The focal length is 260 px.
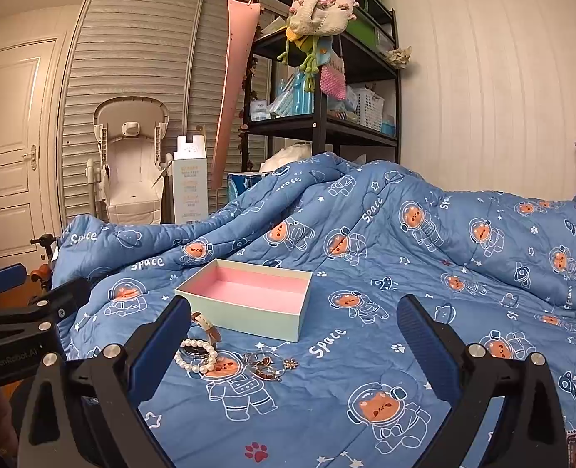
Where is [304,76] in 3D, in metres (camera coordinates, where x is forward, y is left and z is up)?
(0.947, -0.066, 0.670)

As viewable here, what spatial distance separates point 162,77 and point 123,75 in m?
0.279

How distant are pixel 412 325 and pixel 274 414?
0.677ft

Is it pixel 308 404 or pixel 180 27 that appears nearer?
pixel 308 404

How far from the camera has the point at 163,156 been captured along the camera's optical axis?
1488 millimetres

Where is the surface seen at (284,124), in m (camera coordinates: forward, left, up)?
(1.004, 0.018, 0.458)

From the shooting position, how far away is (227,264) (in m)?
0.507

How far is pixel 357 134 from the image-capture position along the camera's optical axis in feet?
3.487

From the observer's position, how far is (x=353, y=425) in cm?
20.6

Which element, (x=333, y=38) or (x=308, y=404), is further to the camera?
(x=333, y=38)

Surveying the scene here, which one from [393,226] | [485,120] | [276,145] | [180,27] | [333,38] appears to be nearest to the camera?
[393,226]

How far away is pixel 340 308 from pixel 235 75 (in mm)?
1026

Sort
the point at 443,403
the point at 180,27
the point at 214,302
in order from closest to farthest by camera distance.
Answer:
the point at 443,403
the point at 214,302
the point at 180,27

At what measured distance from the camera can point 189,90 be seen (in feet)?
4.895

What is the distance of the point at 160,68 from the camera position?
50.80 inches

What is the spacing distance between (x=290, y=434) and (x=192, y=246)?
0.460 metres

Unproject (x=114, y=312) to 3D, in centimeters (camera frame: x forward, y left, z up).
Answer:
(33.9, 28.7, -13.3)

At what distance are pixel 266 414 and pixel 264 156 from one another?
2102 mm

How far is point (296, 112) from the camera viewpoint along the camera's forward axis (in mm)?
1001

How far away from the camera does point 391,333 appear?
1.176 feet

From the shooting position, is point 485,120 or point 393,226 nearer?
point 393,226

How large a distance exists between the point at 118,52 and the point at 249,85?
970 mm

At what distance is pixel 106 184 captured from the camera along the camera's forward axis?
1.125 metres
